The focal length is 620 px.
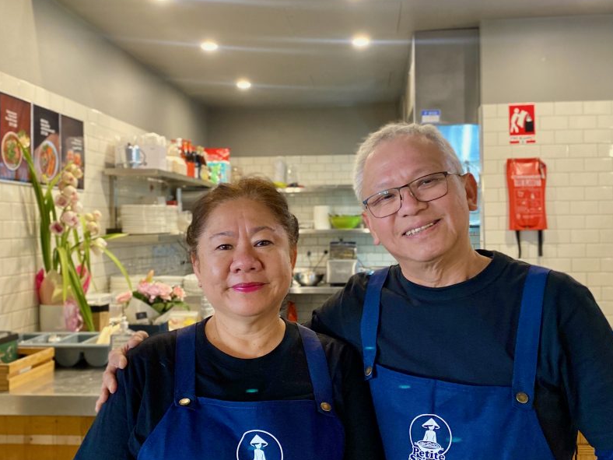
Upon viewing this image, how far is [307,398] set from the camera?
131cm

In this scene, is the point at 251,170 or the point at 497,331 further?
the point at 251,170

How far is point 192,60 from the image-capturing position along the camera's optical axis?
479cm

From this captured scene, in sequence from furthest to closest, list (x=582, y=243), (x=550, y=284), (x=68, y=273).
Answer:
(x=582, y=243) → (x=68, y=273) → (x=550, y=284)

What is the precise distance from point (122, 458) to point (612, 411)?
3.26 feet

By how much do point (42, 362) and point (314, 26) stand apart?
8.44 ft

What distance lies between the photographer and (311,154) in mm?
6935

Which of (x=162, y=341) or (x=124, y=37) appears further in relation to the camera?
(x=124, y=37)

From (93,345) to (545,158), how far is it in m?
2.91

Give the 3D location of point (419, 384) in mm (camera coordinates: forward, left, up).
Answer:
(1314, -239, -326)

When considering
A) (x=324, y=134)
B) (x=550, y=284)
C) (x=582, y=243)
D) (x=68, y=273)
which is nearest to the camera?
(x=550, y=284)

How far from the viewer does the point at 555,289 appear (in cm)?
130

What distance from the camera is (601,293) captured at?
13.0 ft

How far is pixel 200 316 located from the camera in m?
3.39

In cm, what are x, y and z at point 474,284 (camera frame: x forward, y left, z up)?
(136, -37, -12)

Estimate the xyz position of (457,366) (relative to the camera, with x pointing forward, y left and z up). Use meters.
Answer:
(1.31, -0.32, -0.29)

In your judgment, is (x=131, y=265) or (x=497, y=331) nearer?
(x=497, y=331)

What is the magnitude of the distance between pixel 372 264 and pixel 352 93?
1.82 meters

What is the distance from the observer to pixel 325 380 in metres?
1.33

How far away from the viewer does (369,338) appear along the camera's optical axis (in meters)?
1.41

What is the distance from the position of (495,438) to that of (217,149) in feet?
17.6

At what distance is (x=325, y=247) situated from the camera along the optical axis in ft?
21.9

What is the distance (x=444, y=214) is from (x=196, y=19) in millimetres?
2868
